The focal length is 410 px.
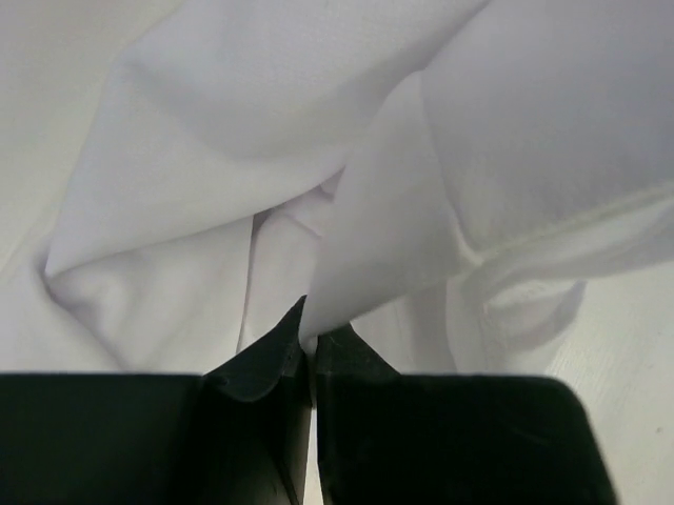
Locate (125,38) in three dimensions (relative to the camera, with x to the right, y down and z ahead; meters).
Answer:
(-0.110, -0.118, 0.216)

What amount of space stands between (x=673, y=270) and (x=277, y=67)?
0.283 meters

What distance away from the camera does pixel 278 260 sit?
0.221 m

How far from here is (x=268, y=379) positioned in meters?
0.076

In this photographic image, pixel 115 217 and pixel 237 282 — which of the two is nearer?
pixel 115 217

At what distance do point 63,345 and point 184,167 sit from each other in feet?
0.362

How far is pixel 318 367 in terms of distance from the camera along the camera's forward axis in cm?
8.5

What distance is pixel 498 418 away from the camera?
0.031 meters

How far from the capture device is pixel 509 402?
0.032 meters

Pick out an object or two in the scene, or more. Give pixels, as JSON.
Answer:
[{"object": "white t-shirt", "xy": [263, 115]}]

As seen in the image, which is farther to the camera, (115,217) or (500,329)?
(500,329)

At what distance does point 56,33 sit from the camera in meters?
0.211

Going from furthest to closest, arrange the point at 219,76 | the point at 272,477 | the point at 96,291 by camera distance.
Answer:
the point at 96,291, the point at 219,76, the point at 272,477

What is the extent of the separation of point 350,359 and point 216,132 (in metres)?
0.116

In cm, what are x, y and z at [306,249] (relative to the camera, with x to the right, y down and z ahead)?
(-1.4, -0.5, 22.2)

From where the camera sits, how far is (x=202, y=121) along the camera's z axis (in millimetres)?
161

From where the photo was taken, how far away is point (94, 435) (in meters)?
0.031

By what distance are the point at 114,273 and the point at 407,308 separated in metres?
0.154
